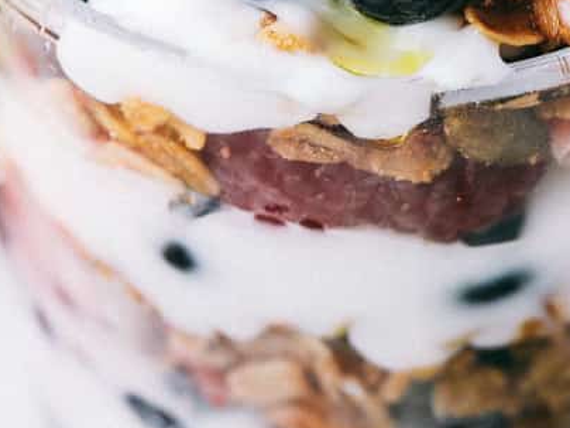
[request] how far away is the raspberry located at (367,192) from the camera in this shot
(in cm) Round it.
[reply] 38 cm
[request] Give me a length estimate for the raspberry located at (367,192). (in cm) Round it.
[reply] 3 cm
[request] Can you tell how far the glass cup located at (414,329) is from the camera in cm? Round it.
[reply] 39 cm
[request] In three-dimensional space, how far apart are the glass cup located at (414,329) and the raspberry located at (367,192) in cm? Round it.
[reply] 2 cm
